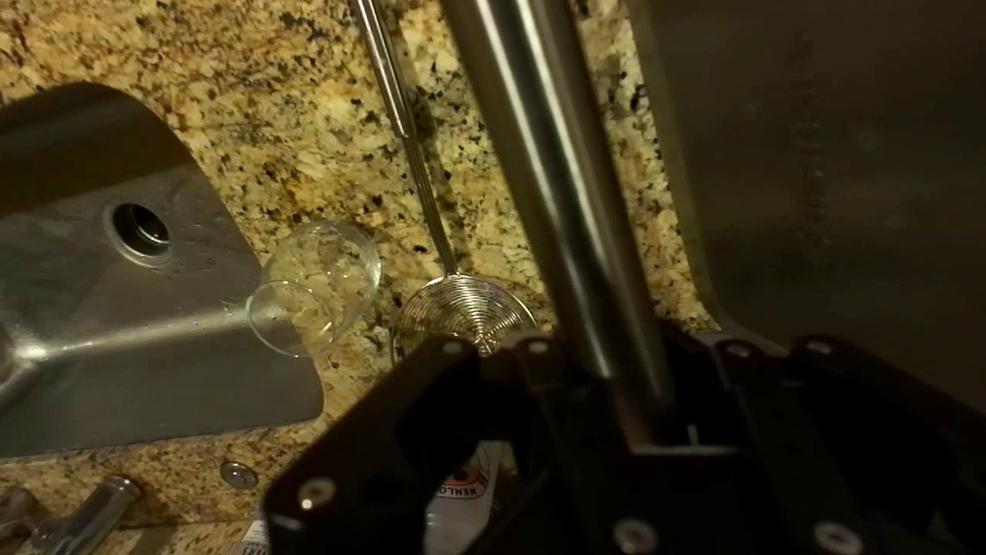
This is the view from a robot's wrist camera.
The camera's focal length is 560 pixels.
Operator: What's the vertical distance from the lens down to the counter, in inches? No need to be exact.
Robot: 16 inches
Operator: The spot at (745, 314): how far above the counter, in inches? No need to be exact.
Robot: 1 inch
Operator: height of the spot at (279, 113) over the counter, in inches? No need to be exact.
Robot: 0 inches
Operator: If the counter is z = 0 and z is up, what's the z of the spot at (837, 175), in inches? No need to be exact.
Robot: 3 inches
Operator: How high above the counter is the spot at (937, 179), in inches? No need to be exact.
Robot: 4 inches
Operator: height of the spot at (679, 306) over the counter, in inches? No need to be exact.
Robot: 0 inches
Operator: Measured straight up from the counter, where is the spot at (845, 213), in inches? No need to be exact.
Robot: 3 inches
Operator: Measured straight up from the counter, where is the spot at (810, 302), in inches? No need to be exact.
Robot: 2 inches
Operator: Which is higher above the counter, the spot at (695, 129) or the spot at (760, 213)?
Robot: The spot at (760, 213)
